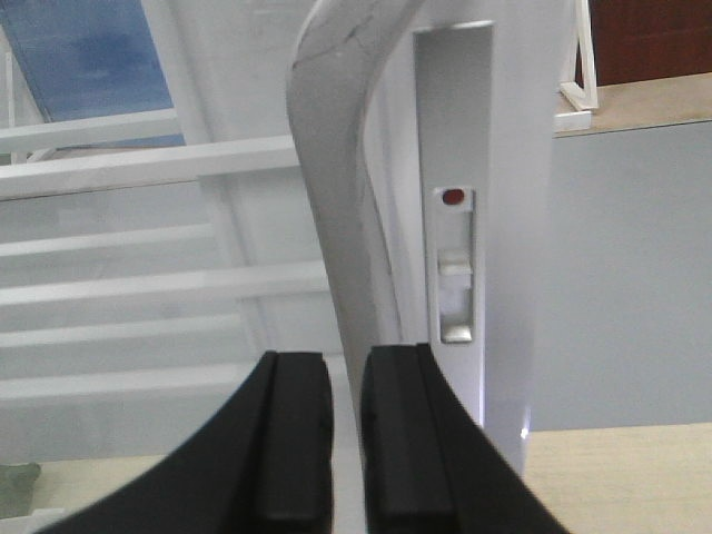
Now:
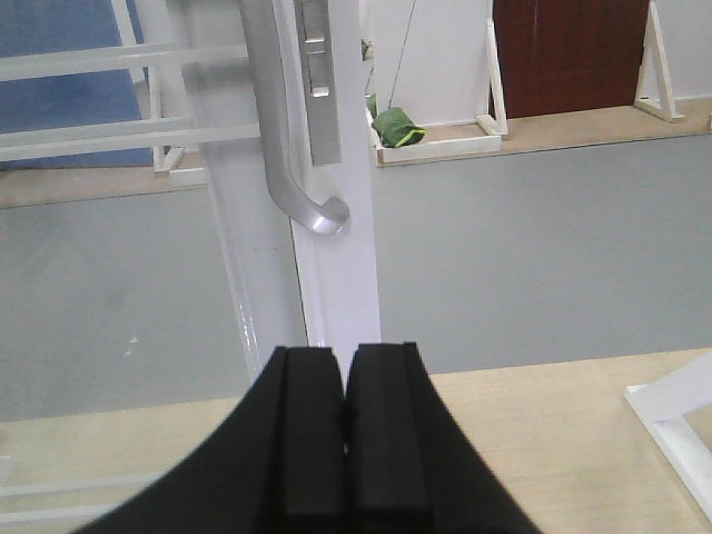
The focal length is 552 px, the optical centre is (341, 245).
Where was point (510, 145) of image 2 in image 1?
[600, 121]
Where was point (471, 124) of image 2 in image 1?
[554, 94]
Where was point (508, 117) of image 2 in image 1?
[598, 86]
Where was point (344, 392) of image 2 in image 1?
on the gripper
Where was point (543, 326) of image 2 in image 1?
[651, 366]
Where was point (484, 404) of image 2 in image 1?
[583, 479]
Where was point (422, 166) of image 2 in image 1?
hidden
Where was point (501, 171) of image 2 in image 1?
[590, 155]
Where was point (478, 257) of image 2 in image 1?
[566, 268]
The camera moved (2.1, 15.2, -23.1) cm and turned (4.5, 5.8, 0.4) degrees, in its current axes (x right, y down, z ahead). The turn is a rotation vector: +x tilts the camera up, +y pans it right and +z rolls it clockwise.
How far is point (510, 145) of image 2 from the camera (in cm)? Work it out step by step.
In image 1: (600, 121)
Lens distortion: small
Corrected for the turn = (600, 121) rotated by (-4.5, -5.8, -0.4) degrees = (531, 168)
Shift in y = 168 − 145 = 23 px
Pixels from centre = 168 − 245 = -77 px
Depth = (focal length × move down − pixels from centre × move ahead) ÷ shift = (552 × 15.2 − (-77) × (-23.1)) ÷ 23 = (8390.4 − 1778.7) ÷ 23 = 6611.7 ÷ 23 = 287.5 cm
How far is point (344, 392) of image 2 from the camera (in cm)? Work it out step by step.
In image 1: it moves with the camera, so can't triangulate
Depth ≈ 10.0 cm
